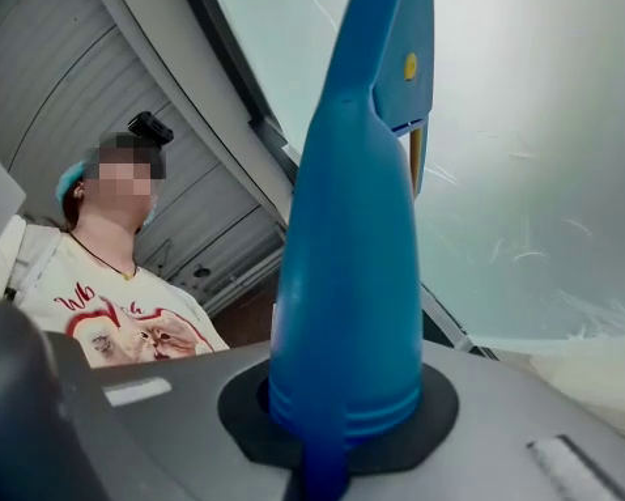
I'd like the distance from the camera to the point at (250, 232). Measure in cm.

270.7 cm.

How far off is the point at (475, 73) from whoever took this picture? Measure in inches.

3.9 in.

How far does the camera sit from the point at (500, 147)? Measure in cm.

12.6 cm.

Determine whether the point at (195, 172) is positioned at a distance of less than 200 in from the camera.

Yep.

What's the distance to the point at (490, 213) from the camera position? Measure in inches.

7.6 in.

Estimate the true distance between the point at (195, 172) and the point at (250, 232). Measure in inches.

45.0 in.

